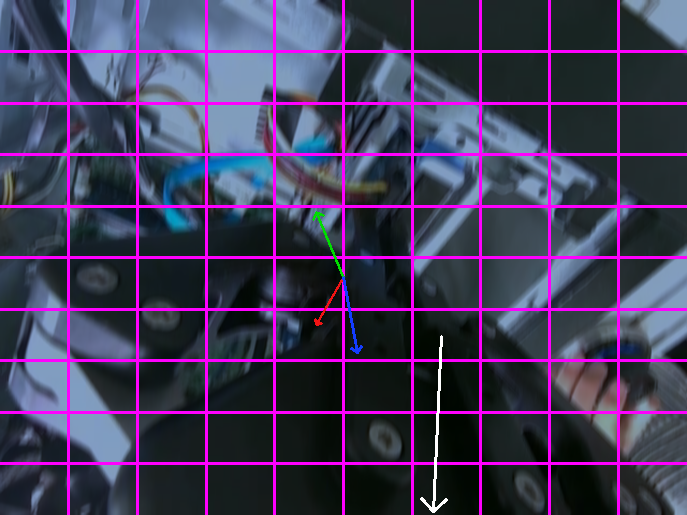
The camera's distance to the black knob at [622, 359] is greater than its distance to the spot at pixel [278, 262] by 10.5 inches.
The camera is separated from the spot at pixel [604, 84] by 4.4 inches.
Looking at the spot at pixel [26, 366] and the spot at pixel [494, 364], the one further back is the spot at pixel [494, 364].
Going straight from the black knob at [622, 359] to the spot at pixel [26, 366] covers 17.0 inches.
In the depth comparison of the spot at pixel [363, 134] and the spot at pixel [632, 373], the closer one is the spot at pixel [363, 134].
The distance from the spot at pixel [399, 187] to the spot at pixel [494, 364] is 2.7 inches.
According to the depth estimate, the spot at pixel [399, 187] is 6.0 inches from the camera.
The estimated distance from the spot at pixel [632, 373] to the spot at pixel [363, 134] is 13.4 inches.
